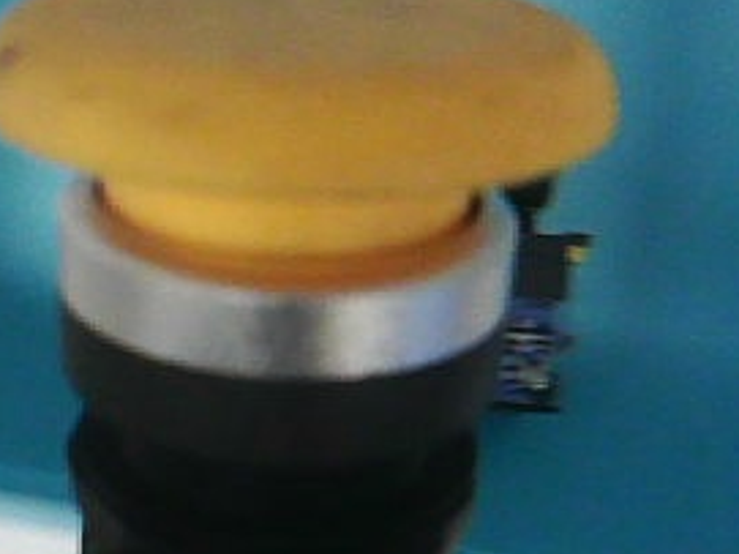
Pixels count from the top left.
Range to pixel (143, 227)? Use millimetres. Approx. 90 millimetres.
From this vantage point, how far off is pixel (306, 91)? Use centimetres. Approx. 8.2 centimetres.
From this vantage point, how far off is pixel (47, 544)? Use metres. Approx. 0.302 metres.
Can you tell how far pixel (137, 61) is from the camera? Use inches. Approx. 3.4 inches.
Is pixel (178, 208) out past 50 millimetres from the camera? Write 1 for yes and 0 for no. 1
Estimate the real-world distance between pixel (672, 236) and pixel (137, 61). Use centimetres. Approx. 26.4 centimetres.
